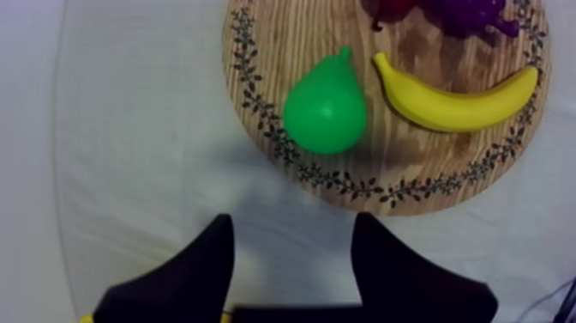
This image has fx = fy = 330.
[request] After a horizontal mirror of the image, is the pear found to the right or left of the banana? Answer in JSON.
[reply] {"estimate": "right"}
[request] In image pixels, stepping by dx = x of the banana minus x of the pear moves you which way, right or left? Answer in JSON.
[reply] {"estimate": "right"}
